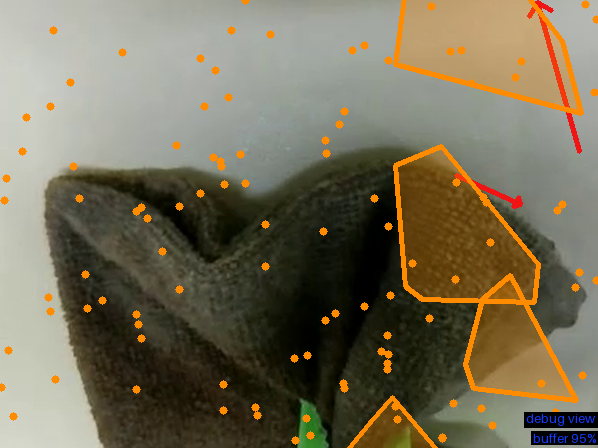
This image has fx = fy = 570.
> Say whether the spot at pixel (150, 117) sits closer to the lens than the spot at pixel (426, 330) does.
No.
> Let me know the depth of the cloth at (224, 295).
0.123 meters.
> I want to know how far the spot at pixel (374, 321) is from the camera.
0.120 meters.
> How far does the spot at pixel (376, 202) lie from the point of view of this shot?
0.122 meters.
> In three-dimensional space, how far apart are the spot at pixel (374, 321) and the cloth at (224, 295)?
0.033 meters.
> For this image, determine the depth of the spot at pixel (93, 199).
0.136 meters.
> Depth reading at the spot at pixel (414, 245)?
0.118 meters.
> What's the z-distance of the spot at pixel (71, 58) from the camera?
0.133 meters.
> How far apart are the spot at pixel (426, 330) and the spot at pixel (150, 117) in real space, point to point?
0.082 meters.
